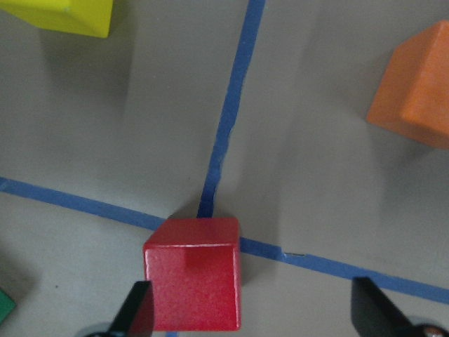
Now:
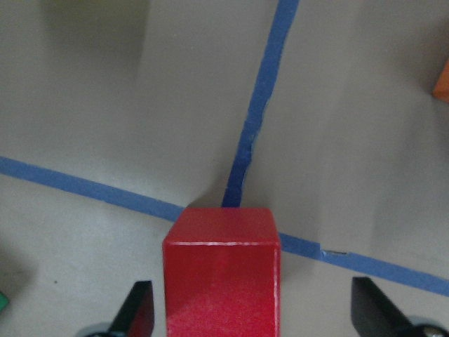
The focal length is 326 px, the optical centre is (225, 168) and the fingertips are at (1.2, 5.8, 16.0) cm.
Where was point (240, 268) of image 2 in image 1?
[207, 265]
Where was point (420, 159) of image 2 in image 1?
[360, 174]
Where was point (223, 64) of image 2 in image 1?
[194, 99]
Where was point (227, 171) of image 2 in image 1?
[201, 187]
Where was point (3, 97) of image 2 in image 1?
[12, 129]
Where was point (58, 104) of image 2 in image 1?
[58, 134]
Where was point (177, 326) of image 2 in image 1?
[156, 315]
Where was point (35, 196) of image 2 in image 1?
[39, 212]
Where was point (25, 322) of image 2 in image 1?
[30, 323]
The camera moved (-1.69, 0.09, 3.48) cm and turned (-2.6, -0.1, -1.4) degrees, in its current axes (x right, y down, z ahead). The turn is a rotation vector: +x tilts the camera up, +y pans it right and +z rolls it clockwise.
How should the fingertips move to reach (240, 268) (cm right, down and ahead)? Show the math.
In image 1: (207, 265)
Lens distortion: small
Without the rotation = (207, 265) rotated by (2.6, 0.1, 1.4) degrees = (206, 249)
Parallax in x = 206 - 240 = -34 px
Pixels from centre = 206 - 225 = -19 px
Depth = (focal length * move right - pixels from centre * move ahead) / parallax = (326 * (-1.69) - (-19) * 3.48) / (-34) = (-550.94 - (-66.12)) / (-34) = -484.82 / (-34) = 14.3 cm
Right of the camera = (x - centre x) * depth / focal length = (240 - 225) * 14.3 / 326 = 0.7 cm
Down from the camera = (y - centre y) * depth / focal length = (268 - 168) * 14.3 / 326 = 4.4 cm
From the fingertips = (right, down, depth) - fingertips = (0.7, 4.4, 14.3) - (1.2, 5.8, 16.0) = (-0.5, -1.4, -1.7) cm
Between the fingers? maybe
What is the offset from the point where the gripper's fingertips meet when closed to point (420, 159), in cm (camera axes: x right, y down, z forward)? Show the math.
In image 1: (360, 174)
Lens distortion: small
Without the rotation = (360, 174) rotated by (2.6, 0.1, 1.4) degrees = (361, 163)
Parallax in x = 361 - 420 = -59 px
Pixels from centre = 361 - 225 = 136 px
Depth = (focal length * move right - pixels from centre * move ahead) / parallax = (326 * (-1.69) - 136 * 3.48) / (-59) = (-550.94 - 473.28) / (-59) = -1024.22 / (-59) = 17.4 cm
Right of the camera = (x - centre x) * depth / focal length = (420 - 225) * 17.4 / 326 = 10.4 cm
Down from the camera = (y - centre y) * depth / focal length = (159 - 168) * 17.4 / 326 = -0.5 cm
From the fingertips = (right, down, depth) - fingertips = (10.4, -0.5, 17.4) - (1.2, 5.8, 16.0) = (9.2, -6.3, 1.4) cm
Between the fingers? no
